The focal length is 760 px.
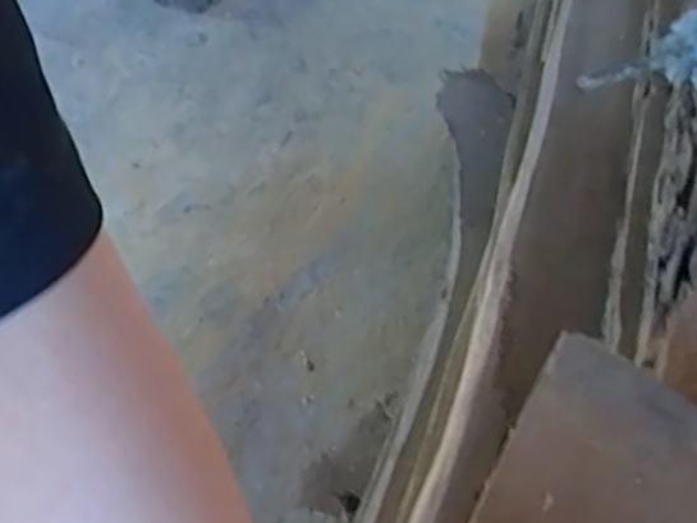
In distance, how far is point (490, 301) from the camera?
0.62 m

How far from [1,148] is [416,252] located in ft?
4.58

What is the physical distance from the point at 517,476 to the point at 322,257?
3.968ft

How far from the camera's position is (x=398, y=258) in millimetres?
1528

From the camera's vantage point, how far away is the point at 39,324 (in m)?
0.16

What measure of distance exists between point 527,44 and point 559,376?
105.8cm

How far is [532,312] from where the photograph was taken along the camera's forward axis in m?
0.60

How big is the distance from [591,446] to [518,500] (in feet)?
0.15

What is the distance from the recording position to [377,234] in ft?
5.24

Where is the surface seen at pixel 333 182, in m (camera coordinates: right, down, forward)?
(-0.033, -0.177, 1.693)

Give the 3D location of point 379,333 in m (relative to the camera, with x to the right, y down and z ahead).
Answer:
(0.059, 0.135, 1.439)

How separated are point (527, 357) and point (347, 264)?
97.6 cm

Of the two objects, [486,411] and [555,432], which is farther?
[486,411]

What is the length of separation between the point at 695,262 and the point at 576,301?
0.12 metres

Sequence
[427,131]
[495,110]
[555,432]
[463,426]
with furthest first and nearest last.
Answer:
1. [427,131]
2. [495,110]
3. [463,426]
4. [555,432]

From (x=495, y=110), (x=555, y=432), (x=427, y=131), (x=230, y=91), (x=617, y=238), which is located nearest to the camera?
(x=555, y=432)

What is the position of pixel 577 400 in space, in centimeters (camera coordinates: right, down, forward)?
(11.5, 7.0, 37.7)

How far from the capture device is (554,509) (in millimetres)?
338

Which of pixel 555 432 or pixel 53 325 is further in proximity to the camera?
pixel 555 432

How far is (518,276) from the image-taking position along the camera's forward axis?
63.8cm

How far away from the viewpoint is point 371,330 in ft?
4.75

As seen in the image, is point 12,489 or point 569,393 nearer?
point 12,489

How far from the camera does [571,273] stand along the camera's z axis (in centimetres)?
62.2
